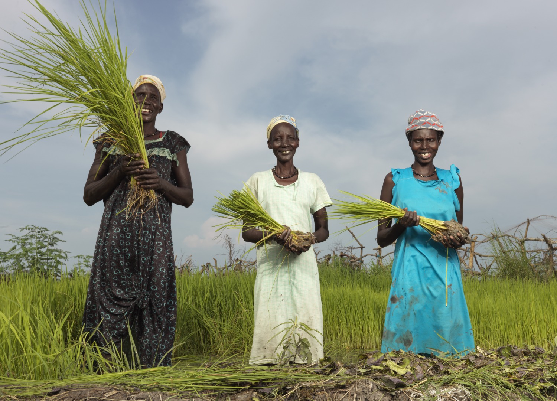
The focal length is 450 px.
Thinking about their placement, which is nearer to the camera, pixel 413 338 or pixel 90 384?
pixel 90 384

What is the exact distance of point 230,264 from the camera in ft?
21.0

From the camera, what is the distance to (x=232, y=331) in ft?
15.9

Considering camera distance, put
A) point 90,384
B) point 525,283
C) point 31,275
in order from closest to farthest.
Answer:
1. point 90,384
2. point 31,275
3. point 525,283

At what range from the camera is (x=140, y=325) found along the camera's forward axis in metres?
3.06

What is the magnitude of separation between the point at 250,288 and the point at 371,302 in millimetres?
1379

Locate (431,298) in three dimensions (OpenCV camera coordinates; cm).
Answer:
(101, 65, 299)

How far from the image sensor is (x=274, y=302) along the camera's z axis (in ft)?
9.78

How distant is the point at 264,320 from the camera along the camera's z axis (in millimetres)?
2982

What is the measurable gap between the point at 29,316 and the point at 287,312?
5.80ft

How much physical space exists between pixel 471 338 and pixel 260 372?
1657 mm

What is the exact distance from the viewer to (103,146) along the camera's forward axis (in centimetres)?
313

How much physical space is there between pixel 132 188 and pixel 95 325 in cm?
97

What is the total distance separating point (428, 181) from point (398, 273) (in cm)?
70

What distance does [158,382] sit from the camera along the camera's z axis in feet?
6.89

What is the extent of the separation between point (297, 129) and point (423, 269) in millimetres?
1305

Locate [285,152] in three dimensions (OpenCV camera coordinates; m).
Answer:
(0.05, -0.34, 3.19)

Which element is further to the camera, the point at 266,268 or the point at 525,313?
the point at 525,313

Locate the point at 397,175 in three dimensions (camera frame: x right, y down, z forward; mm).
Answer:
(873, -185, 3330)

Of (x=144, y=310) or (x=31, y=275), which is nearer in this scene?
(x=144, y=310)

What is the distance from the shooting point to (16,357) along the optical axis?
282cm

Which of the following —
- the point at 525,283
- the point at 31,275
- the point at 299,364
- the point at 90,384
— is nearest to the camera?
the point at 90,384

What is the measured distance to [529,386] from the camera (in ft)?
7.62
